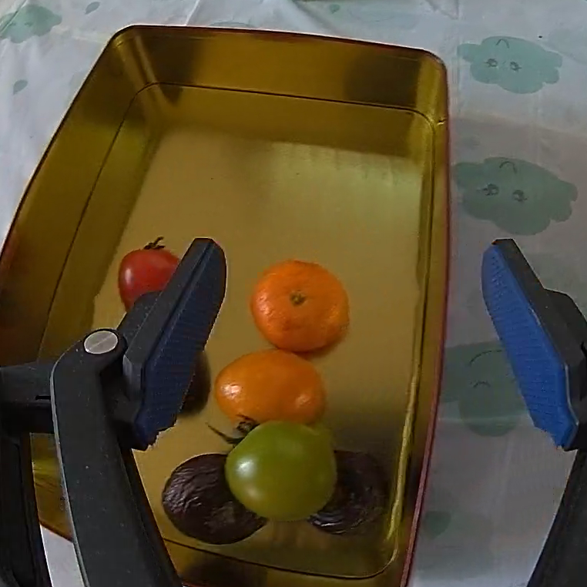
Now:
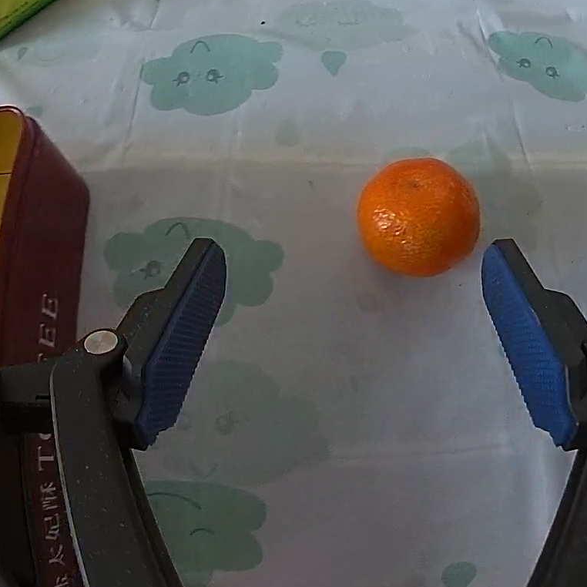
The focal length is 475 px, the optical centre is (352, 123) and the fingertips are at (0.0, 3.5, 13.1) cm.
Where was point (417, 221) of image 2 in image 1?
out of view
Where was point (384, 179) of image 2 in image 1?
out of view
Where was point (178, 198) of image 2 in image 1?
[504, 144]
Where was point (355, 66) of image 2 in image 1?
out of view
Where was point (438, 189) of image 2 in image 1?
out of view
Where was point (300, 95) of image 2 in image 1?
[575, 93]
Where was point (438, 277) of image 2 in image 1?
out of view
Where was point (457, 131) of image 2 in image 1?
out of view
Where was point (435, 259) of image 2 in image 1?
out of view
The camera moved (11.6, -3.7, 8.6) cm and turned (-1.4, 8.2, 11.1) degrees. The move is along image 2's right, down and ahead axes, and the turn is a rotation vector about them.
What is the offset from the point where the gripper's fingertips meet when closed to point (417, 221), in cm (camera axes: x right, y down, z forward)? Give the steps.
Same point in image 1: out of view, so can't triangulate
Depth ≈ 14.1 cm
Right of the camera = (x − centre x) × depth / focal length = (417 − 352) × 14.1 / 475 = 1.9 cm
Down from the camera = (y − centre y) × depth / focal length = (221 − 123) × 14.1 / 475 = 2.9 cm
From the fingertips = (right, down, depth) − fingertips = (1.9, 2.9, 14.1) − (0.0, 3.5, 13.1) = (1.9, -0.6, 1.0) cm
Between the fingers? maybe
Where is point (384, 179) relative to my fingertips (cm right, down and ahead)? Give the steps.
Same point in image 1: out of view, so can't triangulate
Depth ≈ 15.3 cm
Right of the camera = (x − centre x) × depth / focal length = (384 − 352) × 15.3 / 475 = 1.0 cm
Down from the camera = (y − centre y) × depth / focal length = (179 − 123) × 15.3 / 475 = 1.8 cm
From the fingertips = (right, down, depth) − fingertips = (1.0, 1.8, 15.3) − (0.0, 3.5, 13.1) = (1.0, -1.7, 2.2) cm
Between the fingers? no
